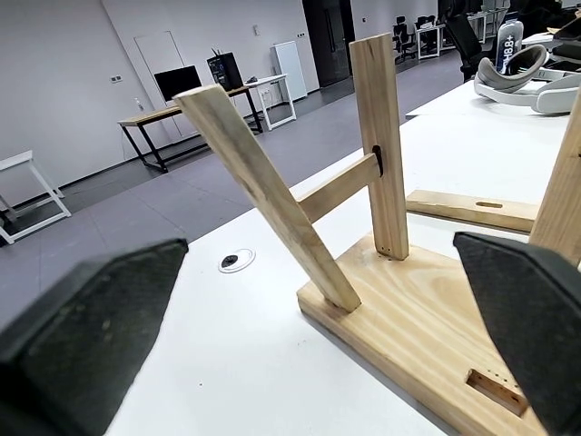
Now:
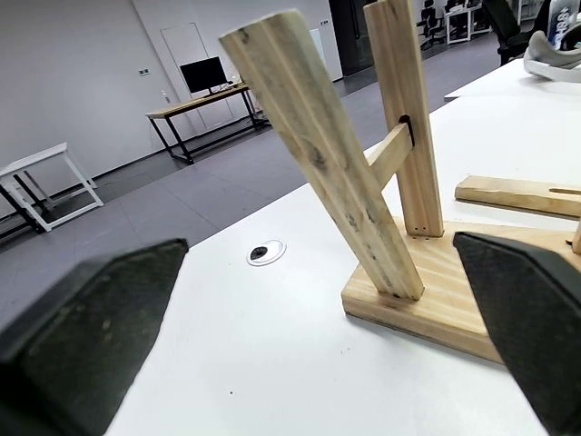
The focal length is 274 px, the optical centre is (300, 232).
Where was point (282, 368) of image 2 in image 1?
[247, 363]
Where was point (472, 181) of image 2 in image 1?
[417, 194]
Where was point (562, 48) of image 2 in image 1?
[507, 73]
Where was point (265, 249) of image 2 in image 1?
[236, 257]
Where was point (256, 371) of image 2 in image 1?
[223, 368]
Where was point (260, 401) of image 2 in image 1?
[225, 393]
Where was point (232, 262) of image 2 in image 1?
[204, 269]
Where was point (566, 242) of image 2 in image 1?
hidden
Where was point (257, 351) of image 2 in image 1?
[224, 350]
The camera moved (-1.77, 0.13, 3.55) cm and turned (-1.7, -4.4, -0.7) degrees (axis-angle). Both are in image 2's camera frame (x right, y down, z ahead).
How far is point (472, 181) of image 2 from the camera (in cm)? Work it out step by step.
Same point in image 1: (417, 194)
Lens distortion: small
Corrected for the turn = (417, 194) rotated by (1.7, 4.4, 0.7) degrees = (444, 186)
Parallax in x = 444 - 472 = -28 px
Pixels from centre = 444 - 300 = 144 px
Depth = (focal length * move right - pixels from centre * move ahead) / parallax = (274 * (-1.77) - 144 * 3.55) / (-28) = (-484.98 - 511.2) / (-28) = -996.18 / (-28) = 35.6 cm
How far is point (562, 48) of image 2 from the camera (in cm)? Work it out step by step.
Same point in image 1: (507, 73)
Lens distortion: too large to triangulate
Depth ~ 61.6 cm
